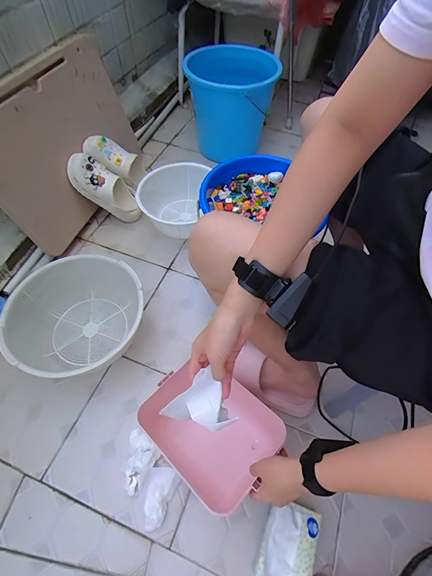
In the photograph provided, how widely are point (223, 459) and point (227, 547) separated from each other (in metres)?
0.154

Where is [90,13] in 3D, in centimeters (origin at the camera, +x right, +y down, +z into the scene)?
(-45.2, -98.9, 107.6)

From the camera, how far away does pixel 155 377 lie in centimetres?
75.7

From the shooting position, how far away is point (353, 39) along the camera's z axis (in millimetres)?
1330

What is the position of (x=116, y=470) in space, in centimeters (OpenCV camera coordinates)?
(-21.6, 39.5, 64.4)

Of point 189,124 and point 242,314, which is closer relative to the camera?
point 242,314

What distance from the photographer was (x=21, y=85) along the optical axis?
81.0 centimetres

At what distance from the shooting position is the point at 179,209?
43.41 inches

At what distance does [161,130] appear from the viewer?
4.475 ft

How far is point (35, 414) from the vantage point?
706 mm

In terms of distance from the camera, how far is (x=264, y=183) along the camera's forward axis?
782 mm

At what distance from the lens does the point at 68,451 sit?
26.34 inches

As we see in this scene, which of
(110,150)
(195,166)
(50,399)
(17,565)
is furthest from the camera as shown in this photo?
(195,166)

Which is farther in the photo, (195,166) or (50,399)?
(195,166)

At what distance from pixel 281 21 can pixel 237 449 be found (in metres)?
1.402

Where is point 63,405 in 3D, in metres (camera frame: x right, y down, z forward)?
(-0.369, 0.284, 0.720)

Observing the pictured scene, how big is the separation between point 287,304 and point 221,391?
0.522 feet

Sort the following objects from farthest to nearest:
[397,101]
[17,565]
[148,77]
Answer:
[148,77], [17,565], [397,101]

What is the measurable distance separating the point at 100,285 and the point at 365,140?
0.781 metres

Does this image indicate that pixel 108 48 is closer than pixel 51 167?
No

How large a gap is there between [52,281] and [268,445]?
663 millimetres

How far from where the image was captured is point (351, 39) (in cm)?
134.0

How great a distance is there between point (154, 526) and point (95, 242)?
2.589 feet
